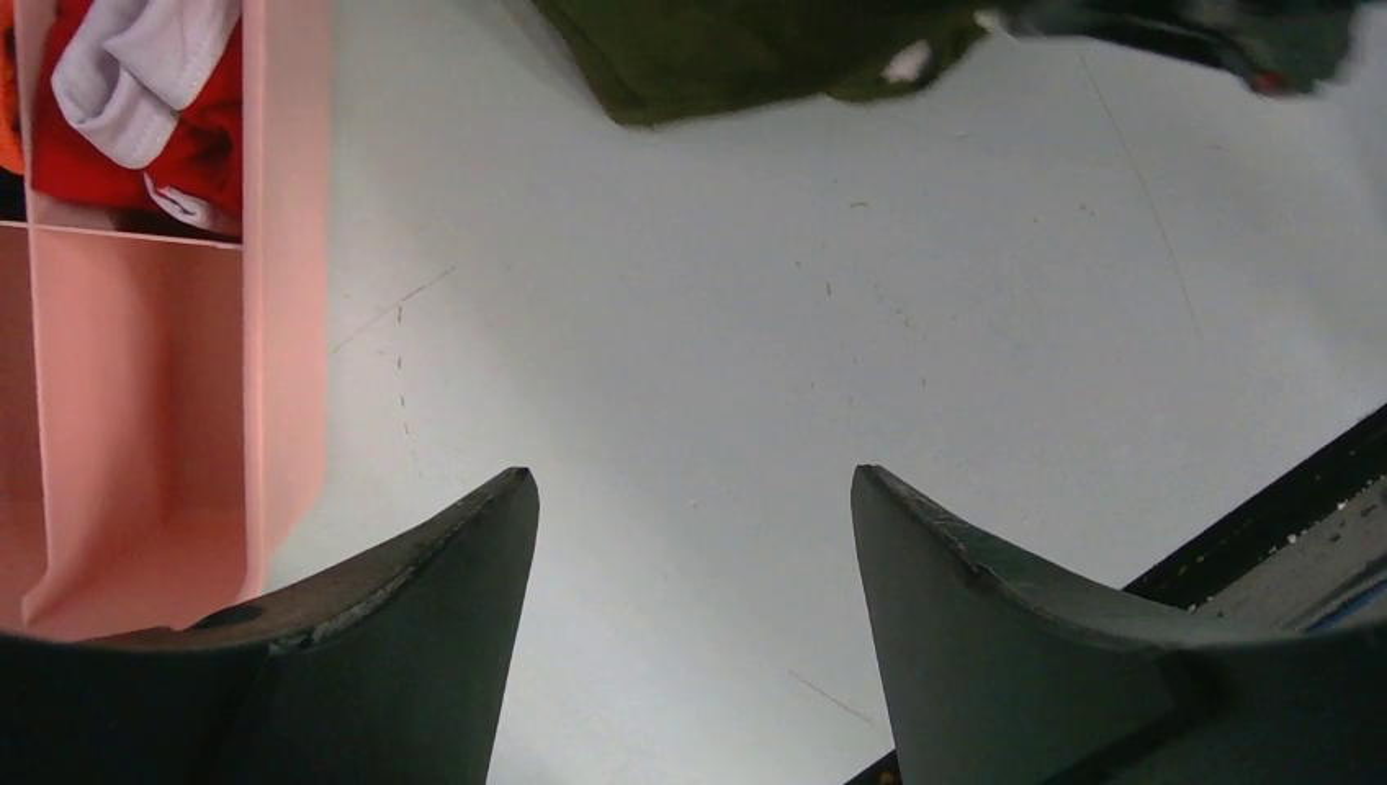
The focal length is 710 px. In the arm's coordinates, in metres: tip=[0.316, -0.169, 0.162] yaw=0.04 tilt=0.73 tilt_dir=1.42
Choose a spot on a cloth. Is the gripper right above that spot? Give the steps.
Cloth: at (681, 58)
Going straight down, the gripper lands at: (635, 384)
Error right in the picture ≈ 0.018 m
Error up in the picture ≈ 0.128 m
Picture right, in the arm's axes = (cos(yaw), sin(yaw)) = (cos(0.04), sin(0.04)) = (0.999, 0.040)
Picture up, in the arm's axes = (-sin(yaw), cos(yaw)) = (-0.040, 0.999)
Move = error right · picture right + error up · picture up = 0.018 · (0.999, 0.040) + 0.128 · (-0.040, 0.999) = (0.013, 0.129) m
New position = tip + move = (0.316, -0.169) + (0.013, 0.129) = (0.329, -0.040) m
Length of the move = √(0.013² + 0.129²) = 0.130 m
Lined up (within 0.02 m)? 0.130 ≥ 0.02, so no
